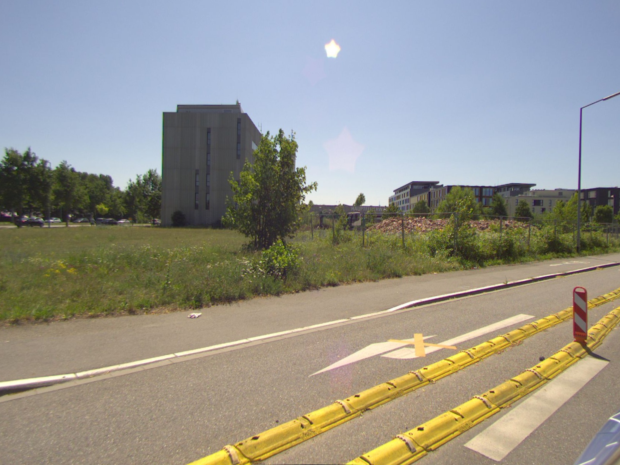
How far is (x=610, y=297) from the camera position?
8312 millimetres

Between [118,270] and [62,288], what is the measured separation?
304cm

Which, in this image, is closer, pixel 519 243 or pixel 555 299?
pixel 555 299

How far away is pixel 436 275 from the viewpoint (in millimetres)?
11313

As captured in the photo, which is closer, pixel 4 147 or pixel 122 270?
pixel 122 270

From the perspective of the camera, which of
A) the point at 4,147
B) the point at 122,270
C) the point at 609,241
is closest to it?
the point at 122,270

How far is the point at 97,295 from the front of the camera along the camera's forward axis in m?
6.55

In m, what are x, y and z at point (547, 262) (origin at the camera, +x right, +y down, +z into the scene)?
(10.12, 1.25, 16.31)

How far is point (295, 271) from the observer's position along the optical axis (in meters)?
9.15

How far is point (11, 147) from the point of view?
2066 inches

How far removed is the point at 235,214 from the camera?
52.3 feet

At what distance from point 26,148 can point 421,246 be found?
56086mm

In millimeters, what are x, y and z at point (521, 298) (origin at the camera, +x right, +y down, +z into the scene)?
(4594, 1379, 8341)

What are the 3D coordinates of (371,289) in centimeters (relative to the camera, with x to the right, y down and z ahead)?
(140, 126, 881)

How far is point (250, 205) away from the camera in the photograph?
15869mm

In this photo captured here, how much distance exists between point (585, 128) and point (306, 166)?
1695 cm

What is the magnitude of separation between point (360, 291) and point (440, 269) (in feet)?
15.9

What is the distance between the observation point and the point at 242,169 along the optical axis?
54.3 feet

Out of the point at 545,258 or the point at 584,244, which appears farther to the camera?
the point at 584,244

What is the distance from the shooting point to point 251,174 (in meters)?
17.7

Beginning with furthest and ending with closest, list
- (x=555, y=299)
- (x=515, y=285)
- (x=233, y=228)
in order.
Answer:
(x=233, y=228)
(x=515, y=285)
(x=555, y=299)

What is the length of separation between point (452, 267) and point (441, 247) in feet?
6.94

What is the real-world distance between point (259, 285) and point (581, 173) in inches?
870
